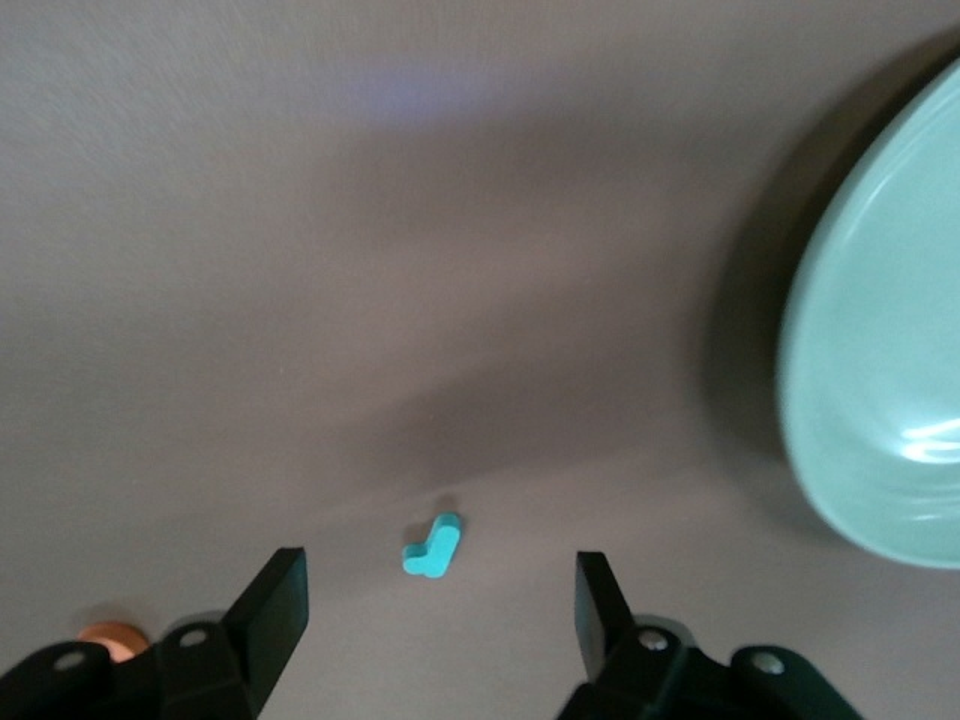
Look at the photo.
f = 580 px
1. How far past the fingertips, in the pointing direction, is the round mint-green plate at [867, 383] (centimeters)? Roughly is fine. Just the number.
4
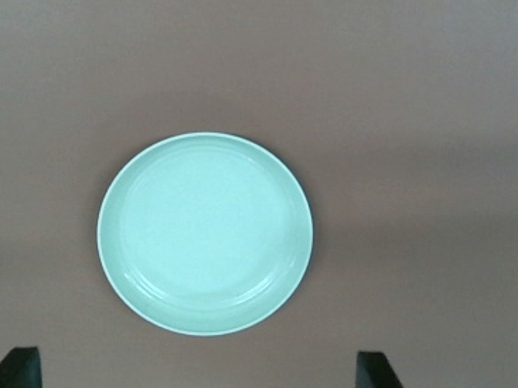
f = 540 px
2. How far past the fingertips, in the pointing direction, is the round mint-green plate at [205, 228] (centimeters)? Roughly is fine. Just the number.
35
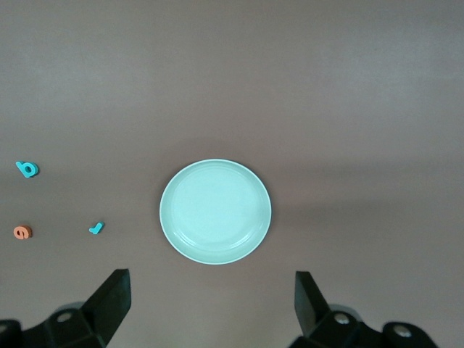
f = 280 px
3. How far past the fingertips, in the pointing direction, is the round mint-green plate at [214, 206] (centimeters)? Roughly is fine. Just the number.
35
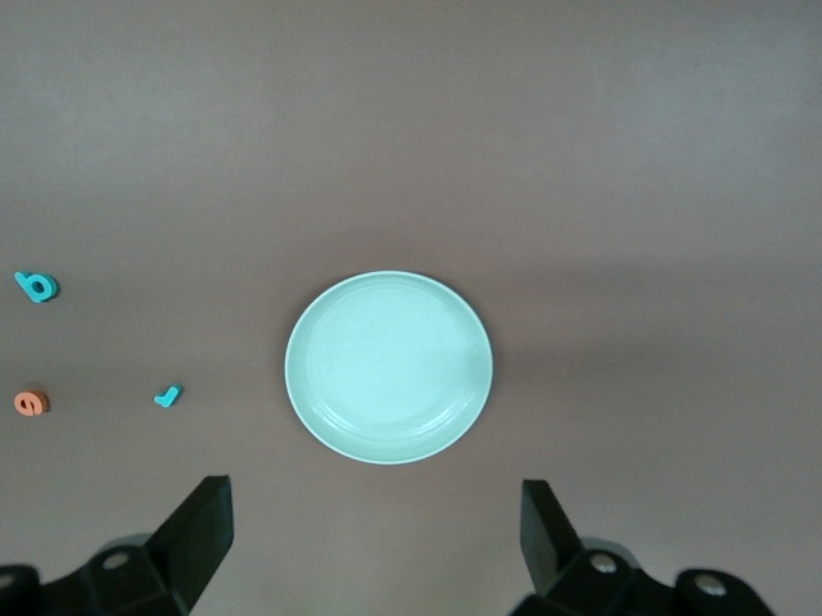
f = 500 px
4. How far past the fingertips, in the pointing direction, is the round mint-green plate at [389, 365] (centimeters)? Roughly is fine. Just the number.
33
